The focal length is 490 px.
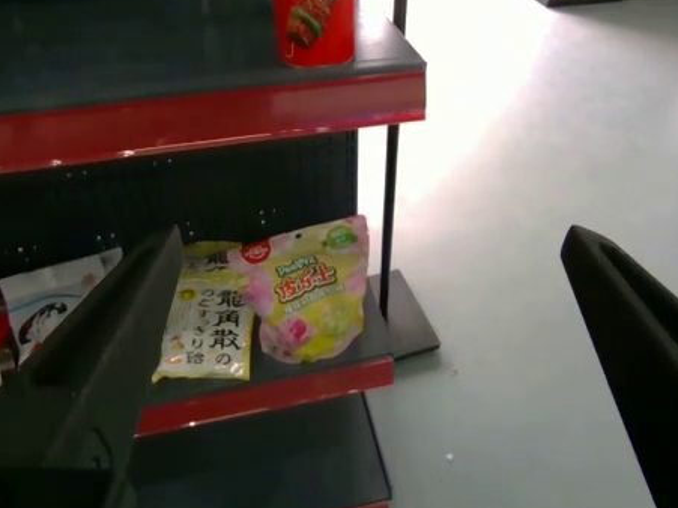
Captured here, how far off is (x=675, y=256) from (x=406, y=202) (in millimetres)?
914

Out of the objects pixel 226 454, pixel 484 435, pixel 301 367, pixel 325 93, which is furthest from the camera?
pixel 484 435

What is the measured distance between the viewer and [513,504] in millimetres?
1114

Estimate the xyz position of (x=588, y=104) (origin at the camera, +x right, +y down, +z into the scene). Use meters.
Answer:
(1.146, -0.686, 2.294)

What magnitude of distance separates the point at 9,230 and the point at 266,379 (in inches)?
18.83

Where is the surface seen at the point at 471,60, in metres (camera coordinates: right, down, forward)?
(0.681, -0.989, 2.560)

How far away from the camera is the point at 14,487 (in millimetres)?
62

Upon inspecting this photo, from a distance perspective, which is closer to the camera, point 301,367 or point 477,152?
point 301,367

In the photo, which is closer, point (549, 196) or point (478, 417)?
point (478, 417)

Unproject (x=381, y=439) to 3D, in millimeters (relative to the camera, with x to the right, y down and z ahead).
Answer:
(104, 451, 1201)

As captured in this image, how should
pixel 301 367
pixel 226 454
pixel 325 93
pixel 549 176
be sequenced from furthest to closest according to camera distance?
1. pixel 549 176
2. pixel 226 454
3. pixel 301 367
4. pixel 325 93

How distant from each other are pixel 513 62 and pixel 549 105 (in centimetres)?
42.7

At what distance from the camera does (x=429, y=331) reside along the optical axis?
1.38 meters

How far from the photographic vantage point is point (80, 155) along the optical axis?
369 mm

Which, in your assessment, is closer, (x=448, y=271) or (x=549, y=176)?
(x=448, y=271)

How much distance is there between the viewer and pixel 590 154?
2045mm

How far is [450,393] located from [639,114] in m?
1.74

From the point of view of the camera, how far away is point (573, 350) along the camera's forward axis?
4.582 ft

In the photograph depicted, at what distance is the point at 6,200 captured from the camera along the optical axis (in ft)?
2.44

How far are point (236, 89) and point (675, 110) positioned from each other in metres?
2.56

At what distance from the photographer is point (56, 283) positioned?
0.73m

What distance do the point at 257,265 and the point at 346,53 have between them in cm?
27.8

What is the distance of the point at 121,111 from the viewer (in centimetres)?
36.8
